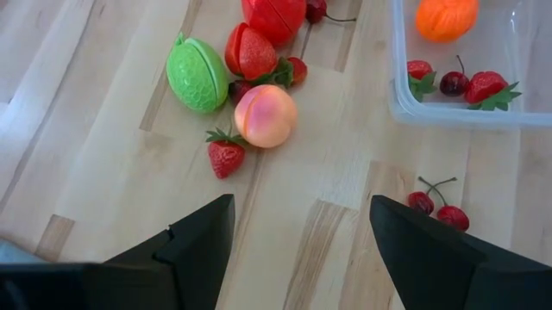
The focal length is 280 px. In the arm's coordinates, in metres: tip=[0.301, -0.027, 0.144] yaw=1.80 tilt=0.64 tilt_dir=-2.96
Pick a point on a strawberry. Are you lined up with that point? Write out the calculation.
Strawberry: pixel (226, 158)
Where the gripper would land if it went straight down: (285, 226)
Gap right in the picture: about -0.051 m
Gap up in the picture: about 0.056 m
Picture right, in the arm's axes = (cos(yaw), sin(yaw)) = (cos(1.80), sin(1.80)) = (-0.227, 0.974)
Picture up, in the arm's axes = (-sin(yaw), cos(yaw)) = (-0.974, -0.227)
Move = gap right * picture right + gap up * picture up = -0.051 * (-0.227, 0.974) + 0.056 * (-0.974, -0.227) = (-0.043, -0.062) m
Goal = tip + move = (0.301, -0.027) + (-0.043, -0.062) = (0.258, -0.089) m
Length of the move = sqrt((-0.043)^2 + (-0.062)^2) = 0.075 m
Lined up (within 0.02 m)? 0.075 >= 0.02, so no
